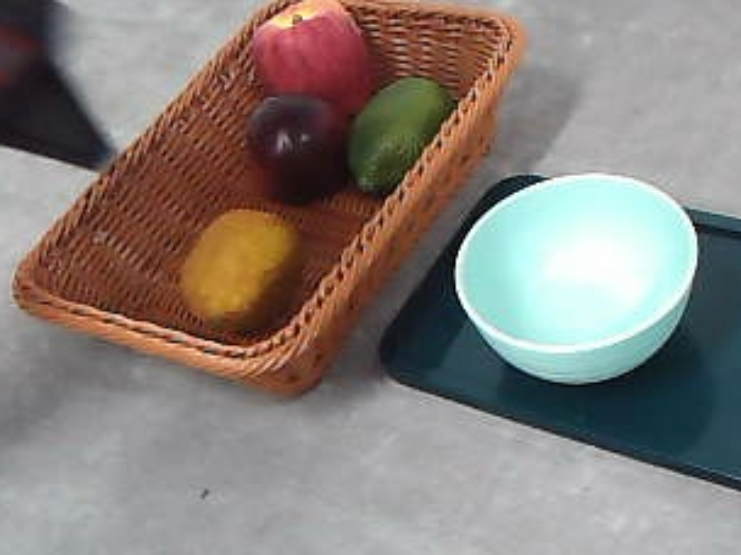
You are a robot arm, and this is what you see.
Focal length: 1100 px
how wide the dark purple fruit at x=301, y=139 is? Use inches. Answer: about 2 in
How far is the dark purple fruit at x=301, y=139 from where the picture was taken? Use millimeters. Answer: about 631 mm
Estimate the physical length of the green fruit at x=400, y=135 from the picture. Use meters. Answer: about 0.08 m
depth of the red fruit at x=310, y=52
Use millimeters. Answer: about 661 mm
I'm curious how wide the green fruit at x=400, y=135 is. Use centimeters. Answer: about 4 cm
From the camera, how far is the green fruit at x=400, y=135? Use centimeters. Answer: about 63 cm
